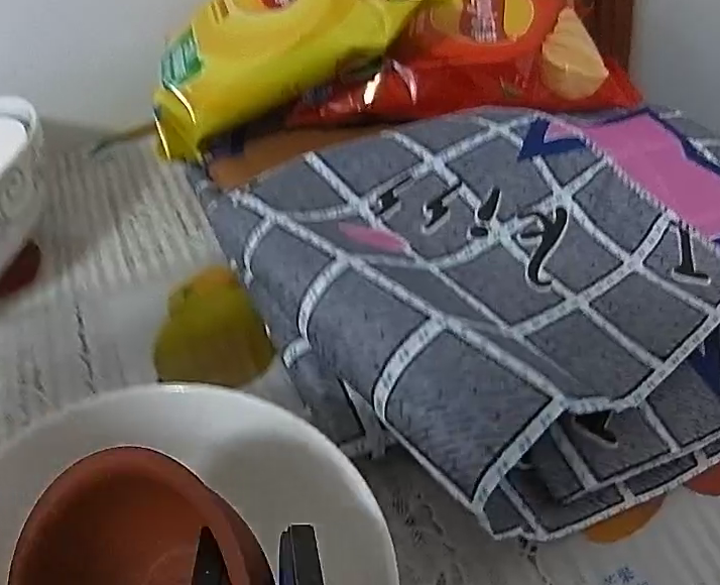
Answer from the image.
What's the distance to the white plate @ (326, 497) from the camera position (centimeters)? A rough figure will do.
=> 15 centimeters
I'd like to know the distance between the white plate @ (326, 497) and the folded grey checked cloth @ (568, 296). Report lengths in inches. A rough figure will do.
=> 5 inches
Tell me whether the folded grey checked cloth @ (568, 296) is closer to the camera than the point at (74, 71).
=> yes
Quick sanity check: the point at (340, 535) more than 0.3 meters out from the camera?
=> no
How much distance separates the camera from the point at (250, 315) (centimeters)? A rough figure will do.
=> 26 centimeters
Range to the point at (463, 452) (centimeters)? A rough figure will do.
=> 14 centimeters
